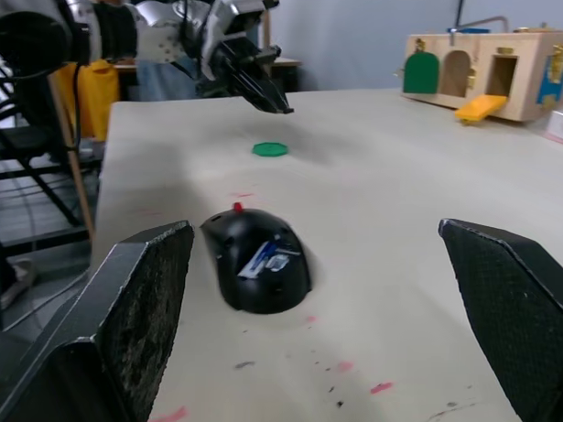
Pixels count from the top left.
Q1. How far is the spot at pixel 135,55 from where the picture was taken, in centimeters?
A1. 41.4cm

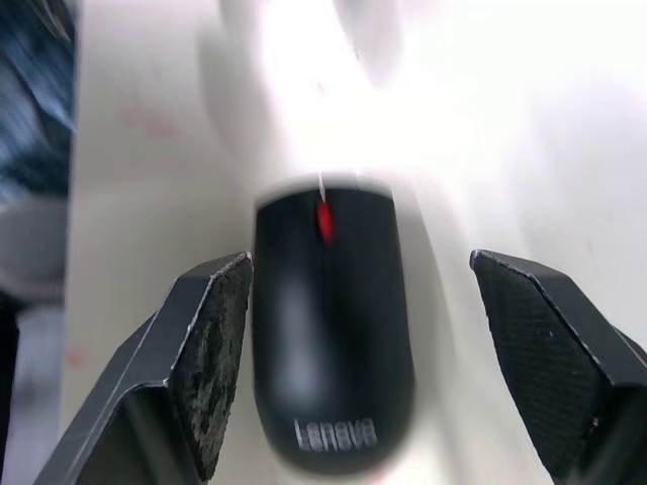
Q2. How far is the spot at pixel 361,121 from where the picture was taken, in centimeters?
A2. 18.4cm

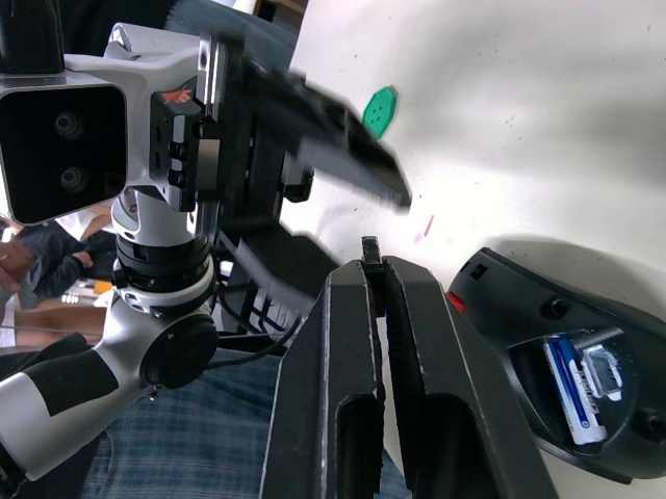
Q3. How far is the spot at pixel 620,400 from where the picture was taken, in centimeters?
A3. 12.7cm

